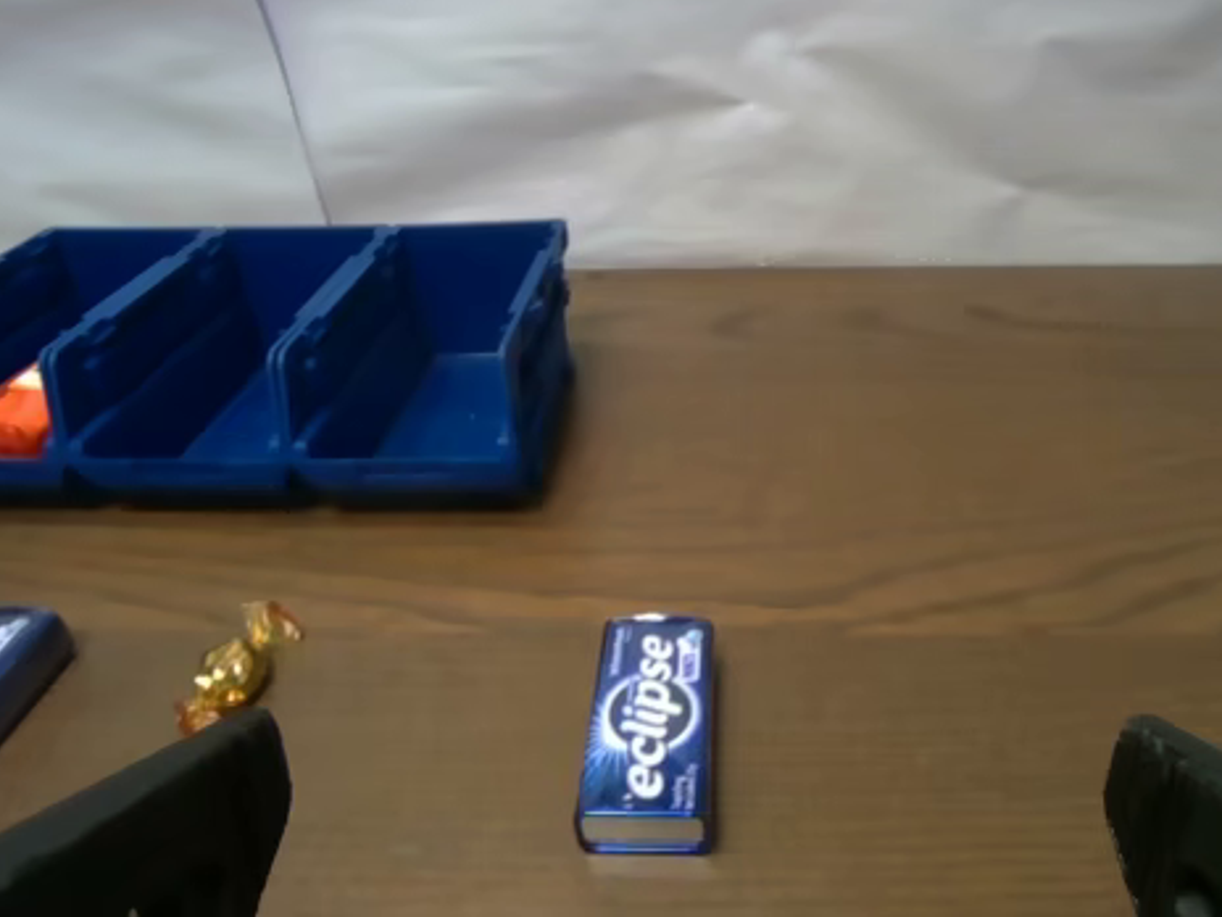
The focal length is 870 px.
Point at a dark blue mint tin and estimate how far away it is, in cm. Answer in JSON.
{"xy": [643, 802], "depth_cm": 24.9}
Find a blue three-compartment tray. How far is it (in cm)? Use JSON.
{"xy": [275, 362], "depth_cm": 35.6}
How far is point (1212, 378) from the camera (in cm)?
47.5
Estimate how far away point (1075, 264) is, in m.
0.600
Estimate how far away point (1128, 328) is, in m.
0.524
